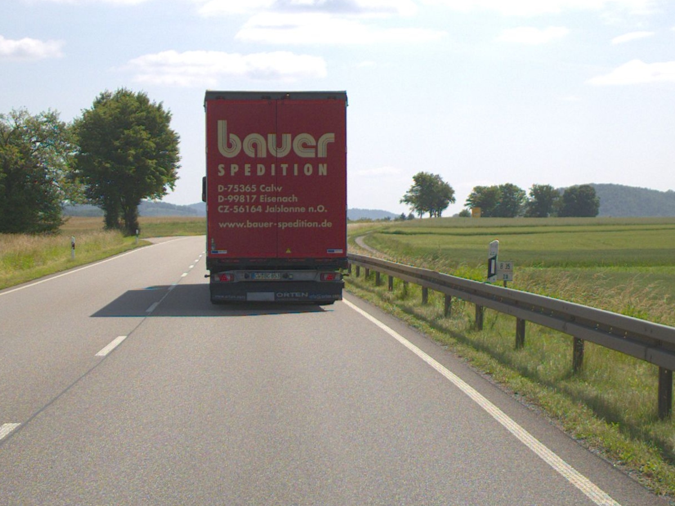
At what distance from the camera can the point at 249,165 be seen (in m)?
33.8

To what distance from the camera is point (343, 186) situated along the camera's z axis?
3391 cm

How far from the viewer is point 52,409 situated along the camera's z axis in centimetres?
1599

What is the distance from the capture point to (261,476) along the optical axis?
1181cm

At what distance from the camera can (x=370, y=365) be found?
21.4 meters

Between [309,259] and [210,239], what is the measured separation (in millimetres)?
1781

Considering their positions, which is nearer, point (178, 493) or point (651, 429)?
point (178, 493)

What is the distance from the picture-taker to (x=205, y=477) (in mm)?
11775

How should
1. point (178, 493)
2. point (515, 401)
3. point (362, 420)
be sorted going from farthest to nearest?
point (515, 401), point (362, 420), point (178, 493)

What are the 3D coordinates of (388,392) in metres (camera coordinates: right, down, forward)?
(0.48, 1.29, 17.99)

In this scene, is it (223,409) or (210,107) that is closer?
(223,409)

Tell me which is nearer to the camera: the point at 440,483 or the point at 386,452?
the point at 440,483

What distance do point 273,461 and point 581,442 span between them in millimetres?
2555

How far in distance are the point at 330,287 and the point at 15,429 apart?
19.7 metres

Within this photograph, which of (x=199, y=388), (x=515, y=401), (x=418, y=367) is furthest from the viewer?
(x=418, y=367)

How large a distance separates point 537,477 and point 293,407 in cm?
471

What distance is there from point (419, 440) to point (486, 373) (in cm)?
643

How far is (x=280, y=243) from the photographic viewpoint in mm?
33873

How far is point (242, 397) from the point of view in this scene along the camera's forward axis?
17315 millimetres

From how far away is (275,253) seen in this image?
33822 millimetres

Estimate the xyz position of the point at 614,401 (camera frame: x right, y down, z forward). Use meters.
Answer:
(2.25, 1.20, 15.69)

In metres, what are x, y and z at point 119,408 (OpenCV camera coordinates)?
(-1.83, 1.30, 16.14)

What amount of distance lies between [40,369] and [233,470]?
8.66 metres
